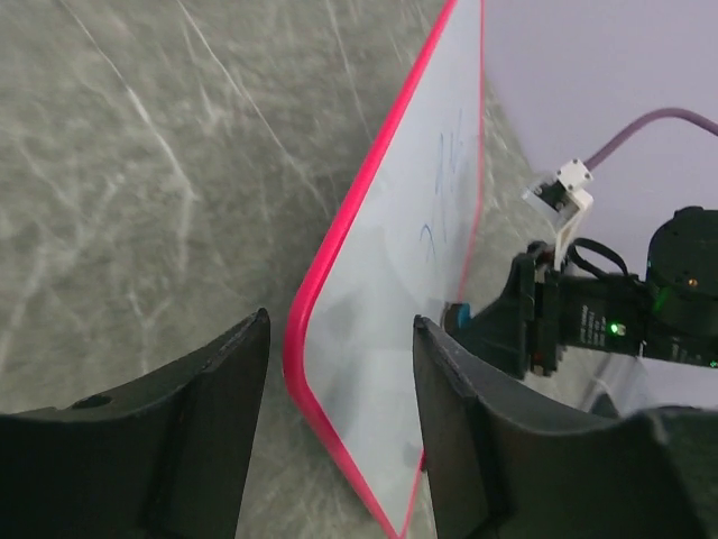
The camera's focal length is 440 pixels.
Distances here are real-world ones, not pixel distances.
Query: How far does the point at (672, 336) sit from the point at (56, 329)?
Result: 39.6cm
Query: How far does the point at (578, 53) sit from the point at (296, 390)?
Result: 80.6cm
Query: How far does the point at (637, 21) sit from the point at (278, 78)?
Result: 58.5cm
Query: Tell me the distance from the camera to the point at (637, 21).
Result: 66.7cm
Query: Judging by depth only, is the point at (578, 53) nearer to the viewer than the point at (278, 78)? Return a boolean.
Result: false
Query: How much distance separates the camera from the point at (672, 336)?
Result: 29.1cm
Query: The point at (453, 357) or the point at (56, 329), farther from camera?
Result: the point at (56, 329)
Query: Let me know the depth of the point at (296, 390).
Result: 15.6cm
